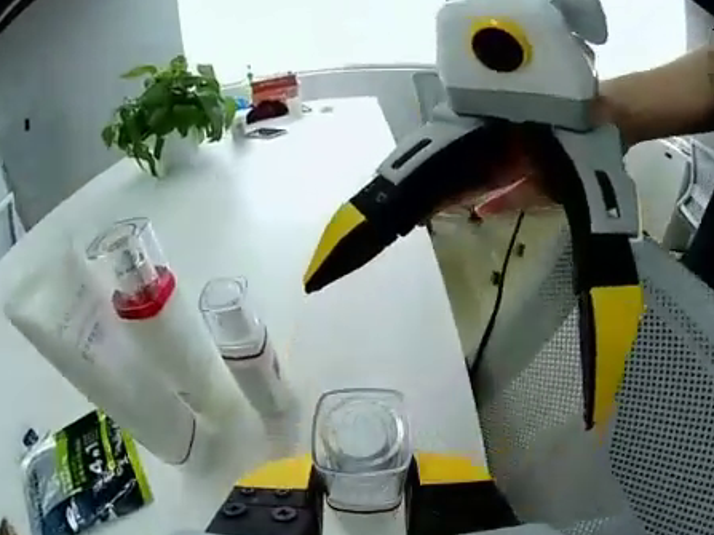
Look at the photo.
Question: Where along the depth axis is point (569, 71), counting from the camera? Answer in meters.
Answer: Maybe 0.102 m.

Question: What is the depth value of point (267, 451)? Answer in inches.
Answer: Looks like 8.6 in.

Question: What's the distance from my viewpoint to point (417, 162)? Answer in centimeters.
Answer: Around 16.9 cm.

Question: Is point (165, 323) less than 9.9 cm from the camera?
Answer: no

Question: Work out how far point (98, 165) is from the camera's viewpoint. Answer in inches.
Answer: Roughly 83.7 in.

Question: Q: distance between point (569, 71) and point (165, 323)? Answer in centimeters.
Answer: Close to 24.5 cm.

